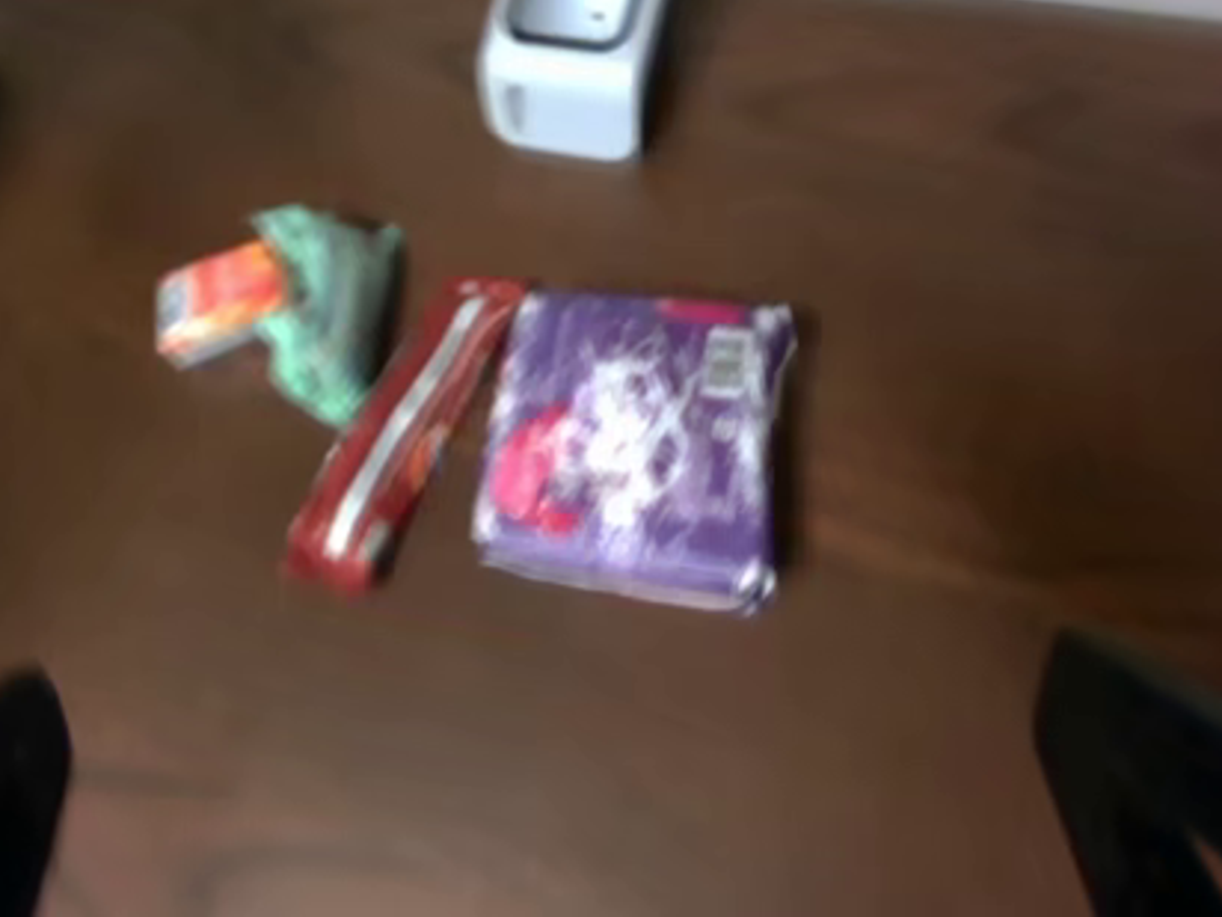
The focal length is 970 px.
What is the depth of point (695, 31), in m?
0.565
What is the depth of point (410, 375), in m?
0.474
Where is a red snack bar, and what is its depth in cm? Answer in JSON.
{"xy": [381, 461], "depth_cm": 45.5}
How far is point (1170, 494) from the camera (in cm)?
40.4
